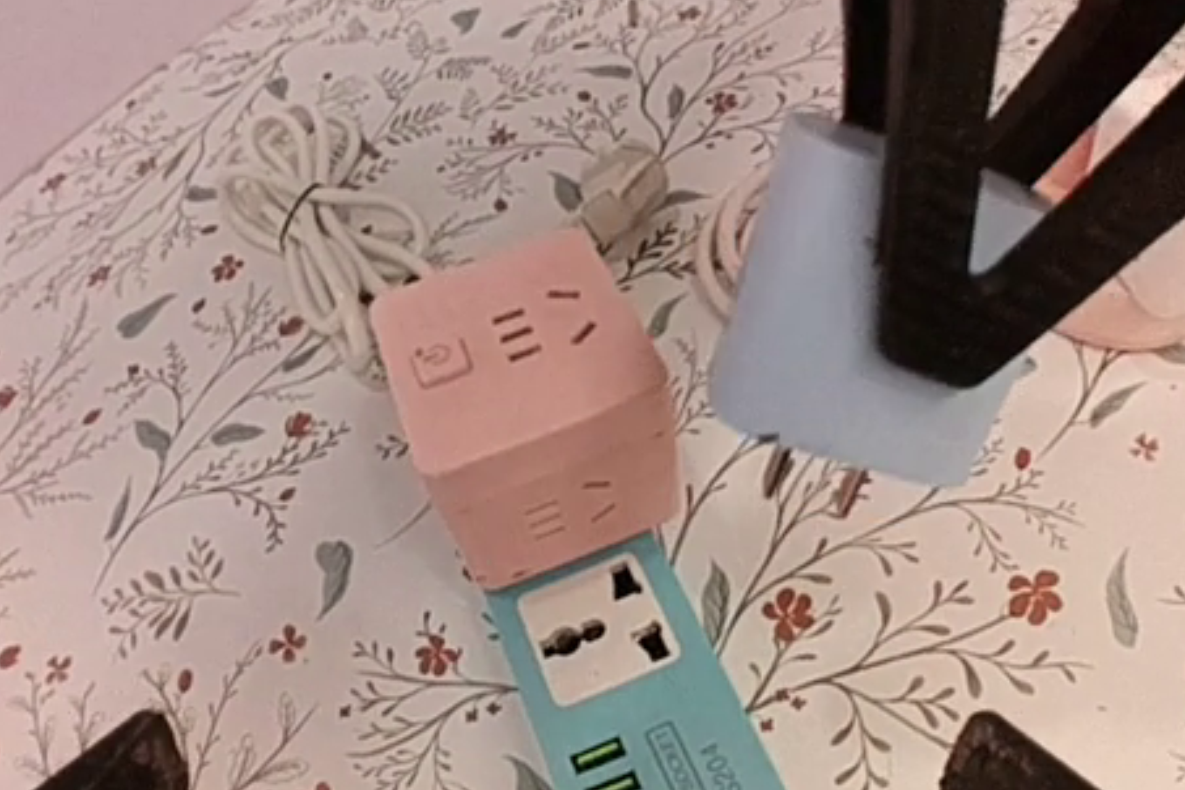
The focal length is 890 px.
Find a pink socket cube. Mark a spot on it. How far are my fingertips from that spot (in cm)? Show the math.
Where the fingertips would meet: at (565, 783), depth ≈ 9.3 cm
Pink socket cube: at (527, 372), depth ≈ 19.9 cm
Forward = object depth - fingertip depth = 19.9 - 9.3 = 10.6 cm
Right of the fingertips ≈ -0.8 cm
Down from the fingertips ≈ -4.1 cm
Straight-line distance = √(forward² + right² + down²) = √(10.6² + (-0.8)² + (-4.1)²) = 11.4 cm
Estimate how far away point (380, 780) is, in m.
0.226
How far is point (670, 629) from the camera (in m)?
0.214
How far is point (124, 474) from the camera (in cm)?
31.8
